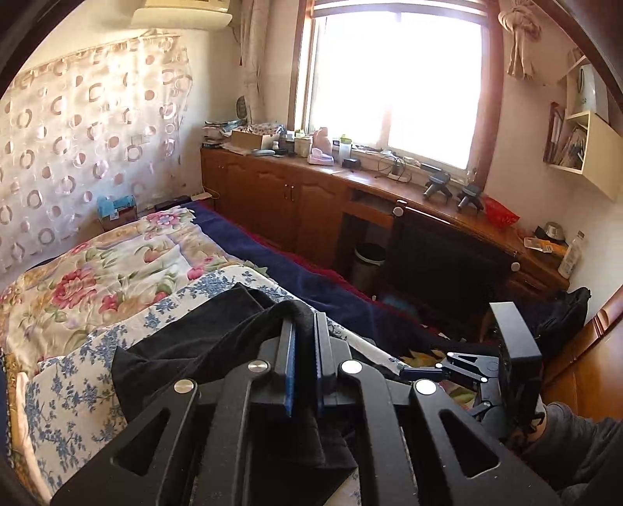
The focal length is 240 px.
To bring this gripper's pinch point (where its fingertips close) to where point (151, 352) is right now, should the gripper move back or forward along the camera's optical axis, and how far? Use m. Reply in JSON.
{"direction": "forward", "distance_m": 0.133}

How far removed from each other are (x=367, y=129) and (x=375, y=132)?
62mm

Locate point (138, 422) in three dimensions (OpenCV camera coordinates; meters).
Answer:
(-0.050, 0.047, 0.046)

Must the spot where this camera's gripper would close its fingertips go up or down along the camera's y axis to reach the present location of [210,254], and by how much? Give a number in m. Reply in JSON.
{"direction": "up", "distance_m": 0.069}

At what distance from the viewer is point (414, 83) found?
43.09 inches

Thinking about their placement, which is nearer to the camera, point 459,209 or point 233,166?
point 459,209

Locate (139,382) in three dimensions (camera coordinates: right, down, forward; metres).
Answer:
(-0.190, 0.136, 0.201)

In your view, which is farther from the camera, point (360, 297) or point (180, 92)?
point (180, 92)

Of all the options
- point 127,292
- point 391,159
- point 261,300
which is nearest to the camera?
point 261,300

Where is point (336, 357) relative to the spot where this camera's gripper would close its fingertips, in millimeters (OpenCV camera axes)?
(11, 1, -45)

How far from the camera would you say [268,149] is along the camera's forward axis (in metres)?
1.531

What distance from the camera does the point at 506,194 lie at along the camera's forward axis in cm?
95.5

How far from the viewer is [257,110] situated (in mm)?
1680

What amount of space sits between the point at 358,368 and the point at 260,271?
804 millimetres

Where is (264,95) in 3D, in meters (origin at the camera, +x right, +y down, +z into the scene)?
(-0.357, -1.405, 1.642)

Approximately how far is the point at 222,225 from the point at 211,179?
3.278 feet

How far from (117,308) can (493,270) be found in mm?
1157

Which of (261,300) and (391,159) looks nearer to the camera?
(261,300)

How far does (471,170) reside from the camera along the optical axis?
3.558 ft

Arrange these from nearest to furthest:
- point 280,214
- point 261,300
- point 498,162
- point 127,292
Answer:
point 261,300 < point 127,292 < point 498,162 < point 280,214

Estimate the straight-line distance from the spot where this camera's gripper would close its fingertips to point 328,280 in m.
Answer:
0.725

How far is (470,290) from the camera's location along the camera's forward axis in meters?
0.612

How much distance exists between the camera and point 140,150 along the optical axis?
135.0cm

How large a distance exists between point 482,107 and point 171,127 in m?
2.138

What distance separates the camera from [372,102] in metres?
1.322

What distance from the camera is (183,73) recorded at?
50.08 inches

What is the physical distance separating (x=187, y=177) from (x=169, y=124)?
0.512 m
